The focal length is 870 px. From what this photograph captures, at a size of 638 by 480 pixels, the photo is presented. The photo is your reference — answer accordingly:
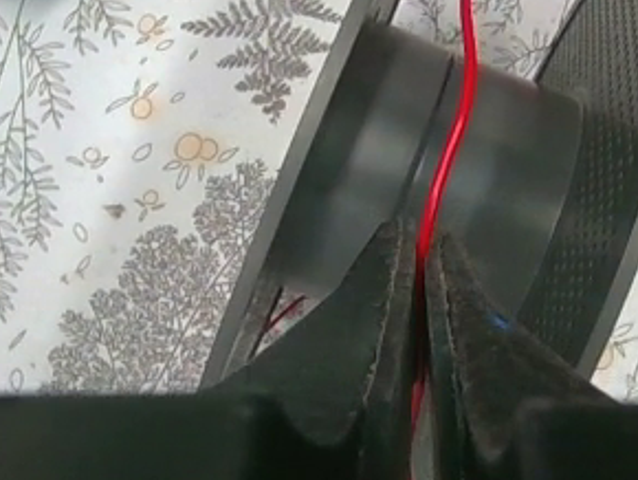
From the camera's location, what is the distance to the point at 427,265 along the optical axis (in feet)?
0.413

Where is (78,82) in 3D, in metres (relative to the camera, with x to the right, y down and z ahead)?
(-0.095, -0.063, 0.350)

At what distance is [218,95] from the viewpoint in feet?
1.147

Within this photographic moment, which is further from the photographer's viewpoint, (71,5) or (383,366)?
(71,5)

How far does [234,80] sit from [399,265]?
24.0 cm

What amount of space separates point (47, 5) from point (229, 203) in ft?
0.353

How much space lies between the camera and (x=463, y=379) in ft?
0.274

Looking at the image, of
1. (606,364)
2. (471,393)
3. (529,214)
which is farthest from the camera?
(606,364)

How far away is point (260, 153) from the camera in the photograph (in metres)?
0.349

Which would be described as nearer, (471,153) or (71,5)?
(471,153)

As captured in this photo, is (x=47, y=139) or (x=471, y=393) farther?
(x=47, y=139)

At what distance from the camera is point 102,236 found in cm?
35.0

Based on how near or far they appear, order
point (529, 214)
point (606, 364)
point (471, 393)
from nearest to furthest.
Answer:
point (471, 393)
point (529, 214)
point (606, 364)

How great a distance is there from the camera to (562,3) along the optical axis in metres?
0.347

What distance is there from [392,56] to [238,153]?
14.0 cm

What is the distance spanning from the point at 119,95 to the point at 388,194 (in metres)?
0.176

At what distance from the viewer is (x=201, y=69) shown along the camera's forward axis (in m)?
0.350

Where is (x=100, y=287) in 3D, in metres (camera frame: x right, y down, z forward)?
(-0.084, 0.017, 0.350)

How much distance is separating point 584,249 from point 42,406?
162 millimetres

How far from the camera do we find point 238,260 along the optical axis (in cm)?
34.9

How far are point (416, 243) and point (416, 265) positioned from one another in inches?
0.49

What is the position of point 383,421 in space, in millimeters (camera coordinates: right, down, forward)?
(6, 15, 75)

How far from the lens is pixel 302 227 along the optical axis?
21.2 centimetres
